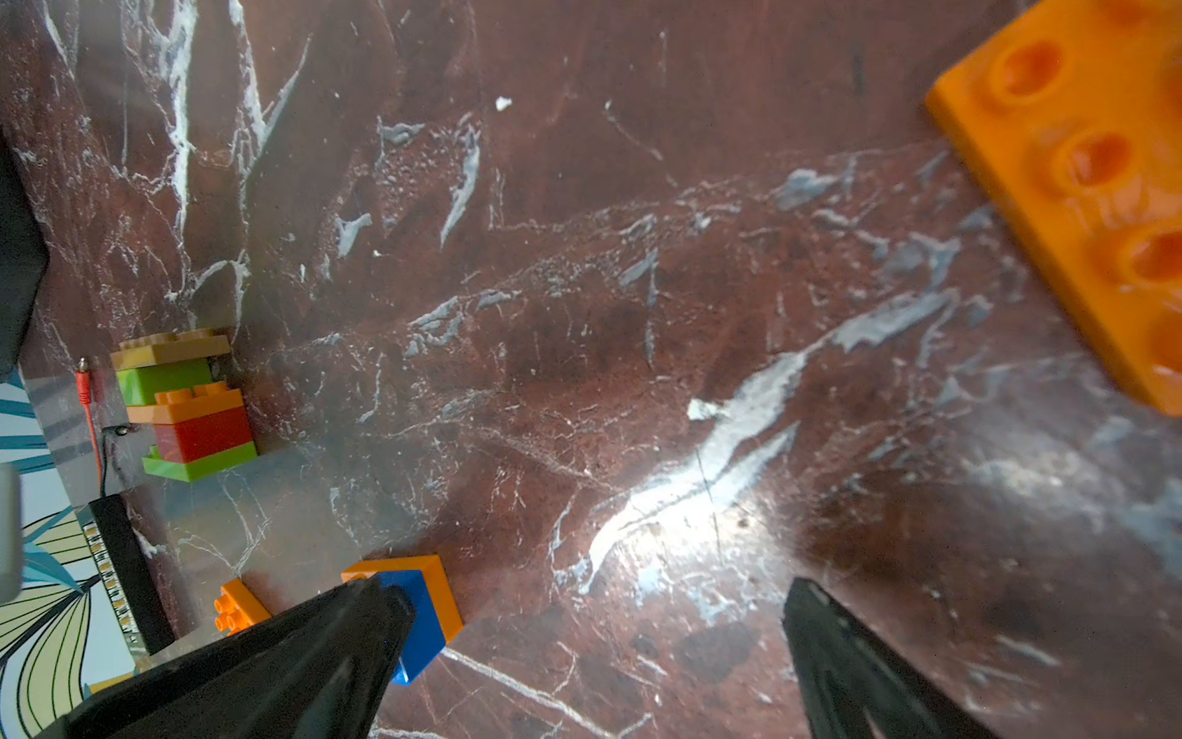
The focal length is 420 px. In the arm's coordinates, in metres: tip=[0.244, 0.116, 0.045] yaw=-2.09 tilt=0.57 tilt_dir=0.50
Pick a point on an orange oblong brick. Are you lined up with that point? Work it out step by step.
Orange oblong brick: pixel (178, 406)
Spot straight below the gripper: (642, 520)
Error right in the picture ≈ -0.238 m
Error up in the picture ≈ 0.008 m
Picture right, in the arm's axes = (cos(yaw), sin(yaw)) = (cos(-2.09), sin(-2.09)) = (-0.496, -0.868)
Picture up, in the arm's axes = (-sin(yaw), cos(yaw)) = (0.868, -0.496)
Move = error right * picture right + error up * picture up = -0.238 * (-0.496, -0.868) + 0.008 * (0.868, -0.496) = (0.125, 0.203) m
New position = tip + move = (0.244, 0.116) + (0.125, 0.203) = (0.369, 0.319) m
Length of the move = sqrt(0.125^2 + 0.203^2) = 0.238 m
Lined up (within 0.02 m)? 0.238 >= 0.02, so no
